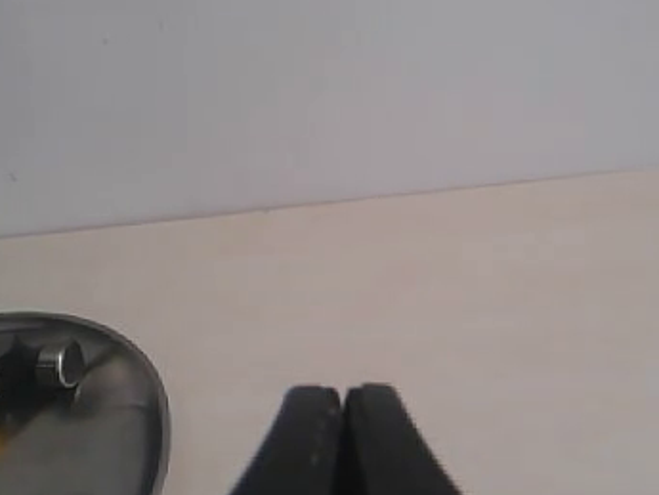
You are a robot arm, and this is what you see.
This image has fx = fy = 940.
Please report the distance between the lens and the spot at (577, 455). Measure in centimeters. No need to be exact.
39
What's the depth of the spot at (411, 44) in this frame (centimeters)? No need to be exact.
51
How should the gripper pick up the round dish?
Grip it by its rim, keeping it level.
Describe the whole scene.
A pale, mostly bare surface meets a light grey wall that has a few small dark marks. At the lower left, a dark grey round dish is cut off by the edge of the picture and holds a dark object with a shiny, cylindrical metal end. Two dark gripper fingers come up from the bottom, close together.
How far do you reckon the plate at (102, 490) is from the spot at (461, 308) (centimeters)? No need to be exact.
19
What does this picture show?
A pale tabletop against a light wall, with part of a round, dark grey metallic dish at the left and dark gripper fingers at the bottom.
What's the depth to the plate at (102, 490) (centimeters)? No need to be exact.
43
